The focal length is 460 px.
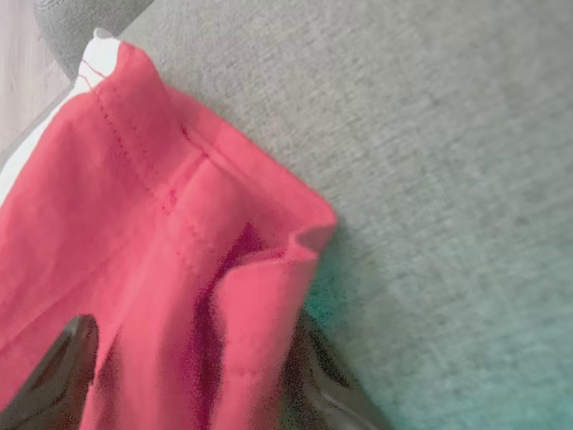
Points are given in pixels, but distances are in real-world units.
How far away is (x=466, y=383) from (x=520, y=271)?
0.019m

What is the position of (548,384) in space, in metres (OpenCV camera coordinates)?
(0.037, 0.024, 0.071)

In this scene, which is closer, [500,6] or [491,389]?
[491,389]

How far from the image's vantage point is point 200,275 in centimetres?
9.2

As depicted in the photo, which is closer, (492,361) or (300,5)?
(492,361)

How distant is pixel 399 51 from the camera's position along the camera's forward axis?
0.110 m

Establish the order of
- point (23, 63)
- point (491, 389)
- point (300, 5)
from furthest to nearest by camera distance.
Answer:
point (23, 63), point (300, 5), point (491, 389)

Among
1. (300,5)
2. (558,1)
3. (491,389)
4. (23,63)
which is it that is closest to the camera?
(491,389)

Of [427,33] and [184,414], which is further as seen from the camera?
[427,33]

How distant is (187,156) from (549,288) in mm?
81

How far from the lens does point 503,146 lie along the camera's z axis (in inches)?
3.53

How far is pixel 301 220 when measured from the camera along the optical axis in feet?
0.326

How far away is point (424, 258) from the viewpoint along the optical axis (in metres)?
0.087

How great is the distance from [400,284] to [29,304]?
0.286ft

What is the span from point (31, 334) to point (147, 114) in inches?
2.55

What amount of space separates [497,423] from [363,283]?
0.102ft

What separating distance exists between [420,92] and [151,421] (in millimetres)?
83

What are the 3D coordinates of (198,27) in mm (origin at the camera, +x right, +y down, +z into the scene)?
(-30, -62, 161)

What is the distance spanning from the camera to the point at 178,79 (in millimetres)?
153

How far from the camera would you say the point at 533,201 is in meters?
0.084

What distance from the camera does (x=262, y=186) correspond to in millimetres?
107

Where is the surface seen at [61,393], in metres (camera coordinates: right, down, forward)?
(-0.040, 0.032, 0.074)

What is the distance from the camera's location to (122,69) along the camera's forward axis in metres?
0.125
